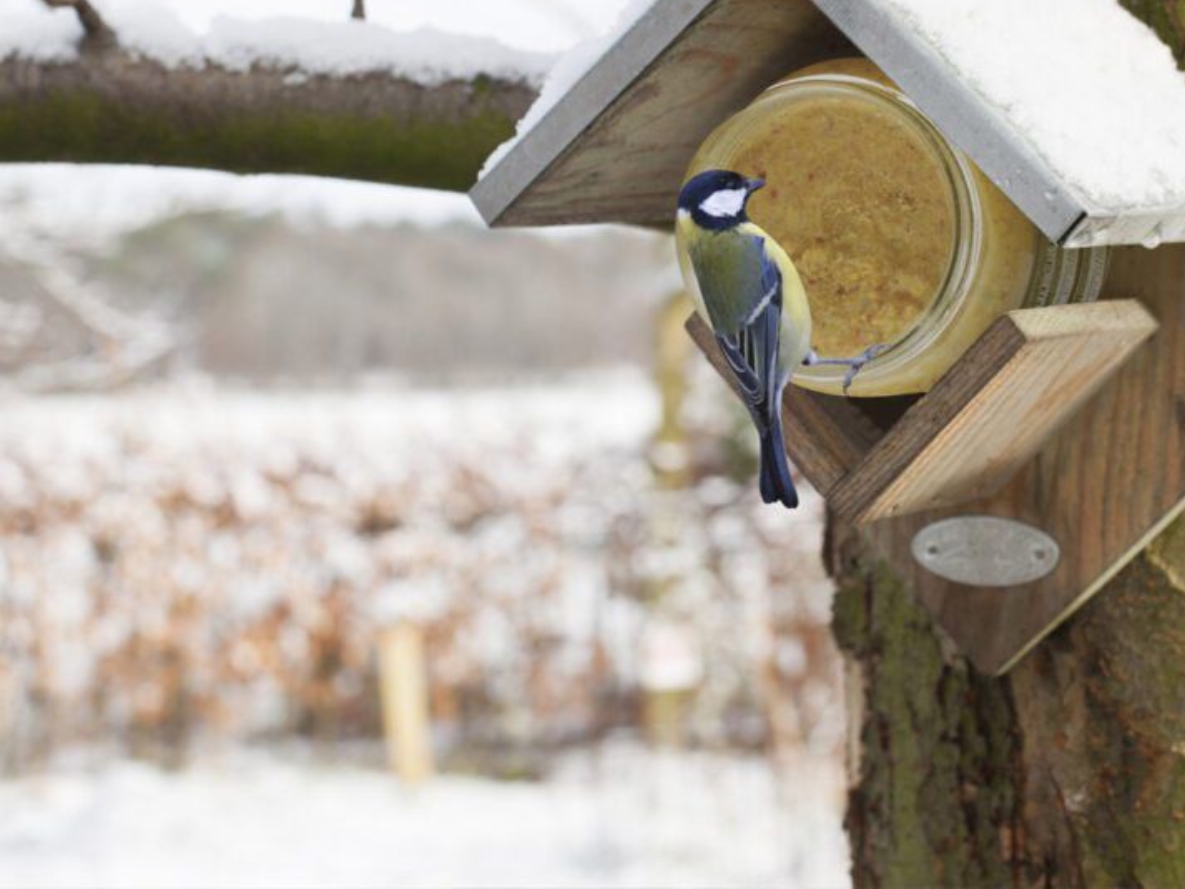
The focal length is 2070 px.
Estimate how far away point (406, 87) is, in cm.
83.3
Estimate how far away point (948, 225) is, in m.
0.633
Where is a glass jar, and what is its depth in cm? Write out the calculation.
Position in the image: (886, 228)
Edges: (747, 108), (993, 318)
Size in pixels = √((993 - 747)² + (318 - 108)²) = 323 px
Real size ≈ 10.1 cm
Distance from the camera = focal length · real size / size in pixels = 2070 · 10.1 / 323 = 64.7 cm
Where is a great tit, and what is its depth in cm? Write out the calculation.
Position in the image: (747, 306)
Edges: (713, 170), (796, 502)
Size in pixels = √((796 - 713)² + (502 - 170)²) = 342 px
Real size ≈ 10.1 cm
Distance from the camera = focal length · real size / size in pixels = 2070 · 10.1 / 342 = 61.1 cm
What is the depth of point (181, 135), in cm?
84.4
